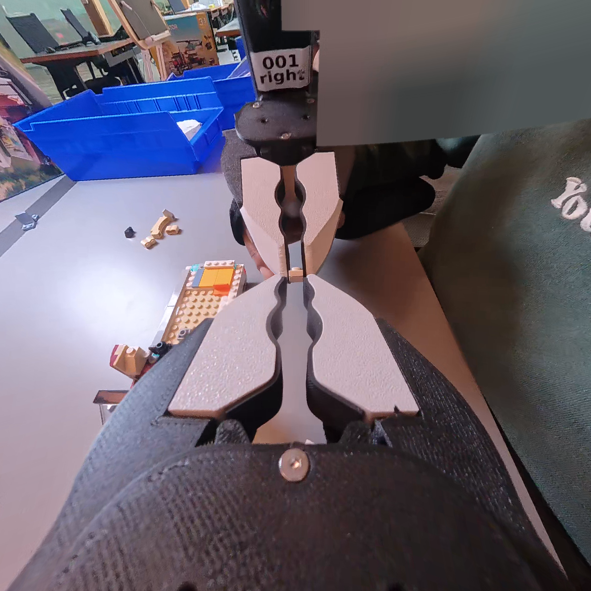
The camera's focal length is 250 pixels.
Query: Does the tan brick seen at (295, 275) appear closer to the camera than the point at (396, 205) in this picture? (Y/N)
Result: Y
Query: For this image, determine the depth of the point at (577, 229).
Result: About 140 millimetres
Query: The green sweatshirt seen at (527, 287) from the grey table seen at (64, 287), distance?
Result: About 455 millimetres
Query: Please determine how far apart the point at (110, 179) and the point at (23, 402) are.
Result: About 433 millimetres
